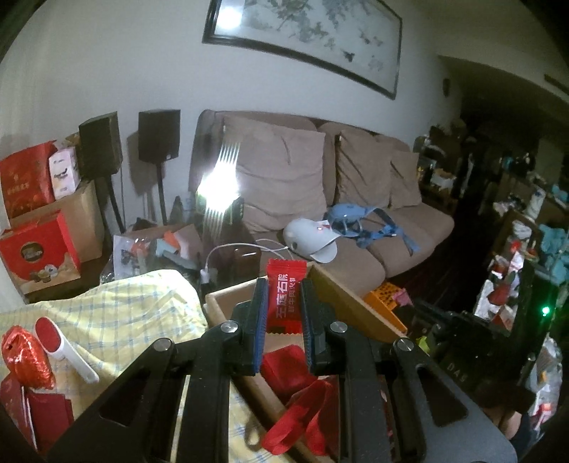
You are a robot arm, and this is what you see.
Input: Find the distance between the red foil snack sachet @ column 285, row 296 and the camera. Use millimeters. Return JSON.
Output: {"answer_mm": 114}
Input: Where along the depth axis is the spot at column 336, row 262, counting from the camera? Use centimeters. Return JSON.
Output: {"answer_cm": 86.0}
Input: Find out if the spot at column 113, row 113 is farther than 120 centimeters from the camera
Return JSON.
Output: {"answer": false}
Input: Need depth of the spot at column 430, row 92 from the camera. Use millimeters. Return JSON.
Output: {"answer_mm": 1948}
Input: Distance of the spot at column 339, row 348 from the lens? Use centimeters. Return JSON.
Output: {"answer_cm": 6.7}
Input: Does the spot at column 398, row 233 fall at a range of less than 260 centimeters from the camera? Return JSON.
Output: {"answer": true}
